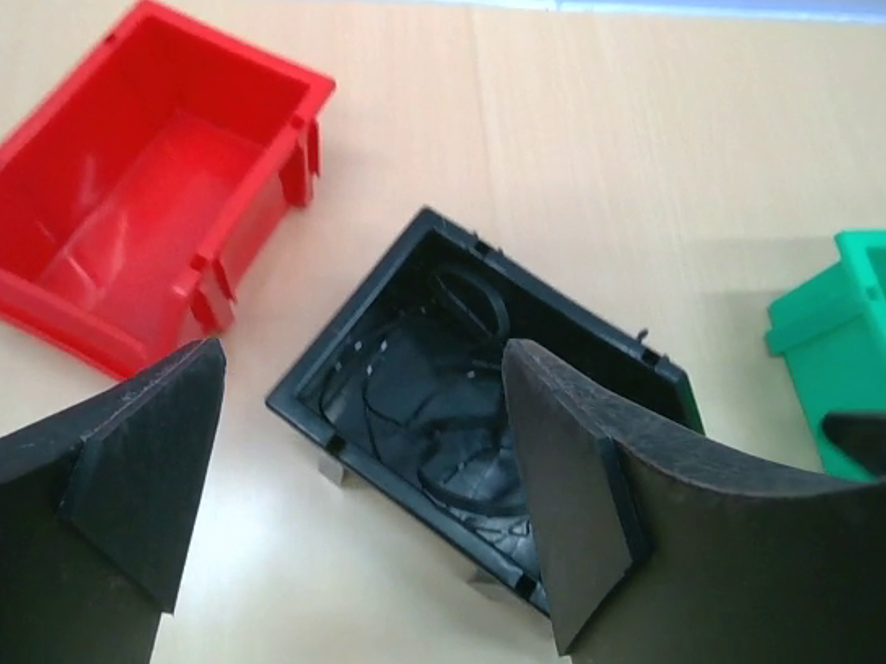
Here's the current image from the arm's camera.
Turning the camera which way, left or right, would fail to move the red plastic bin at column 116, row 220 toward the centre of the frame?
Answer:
Right.
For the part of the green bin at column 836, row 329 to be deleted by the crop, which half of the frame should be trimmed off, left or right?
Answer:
Right.
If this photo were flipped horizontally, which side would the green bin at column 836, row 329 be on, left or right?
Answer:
Left.
